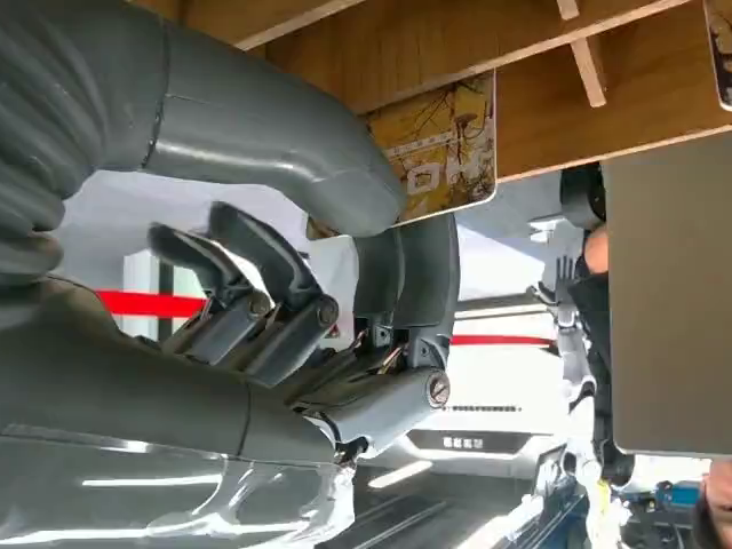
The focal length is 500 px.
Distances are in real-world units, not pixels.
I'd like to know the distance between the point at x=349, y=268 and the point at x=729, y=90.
Looks like 4.4 feet.

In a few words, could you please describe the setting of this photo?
A brightly lit indoor space

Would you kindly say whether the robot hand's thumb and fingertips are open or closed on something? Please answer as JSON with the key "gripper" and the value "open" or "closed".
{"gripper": "closed"}

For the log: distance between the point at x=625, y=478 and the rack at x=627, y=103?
That's roughly 6.4 feet.

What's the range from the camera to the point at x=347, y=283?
4.7 feet.

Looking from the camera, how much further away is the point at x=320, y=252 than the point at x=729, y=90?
Close to 4.7 feet.

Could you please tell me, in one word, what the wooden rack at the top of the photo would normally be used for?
Storage

